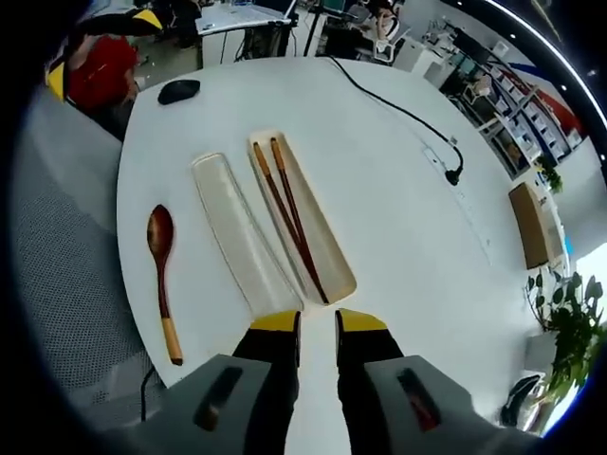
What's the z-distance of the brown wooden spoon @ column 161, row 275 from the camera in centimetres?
Around 17.0 cm.
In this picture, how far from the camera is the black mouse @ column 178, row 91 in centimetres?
Around 27.6 cm.
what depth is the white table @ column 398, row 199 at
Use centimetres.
Around 29.6 cm.
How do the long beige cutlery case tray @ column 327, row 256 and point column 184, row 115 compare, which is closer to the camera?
The long beige cutlery case tray @ column 327, row 256.
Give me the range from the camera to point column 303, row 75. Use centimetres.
Around 40.5 cm.
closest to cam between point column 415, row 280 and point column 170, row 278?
Point column 170, row 278.
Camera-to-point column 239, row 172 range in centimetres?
Around 25.1 cm.
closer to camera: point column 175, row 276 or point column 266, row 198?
Point column 175, row 276.
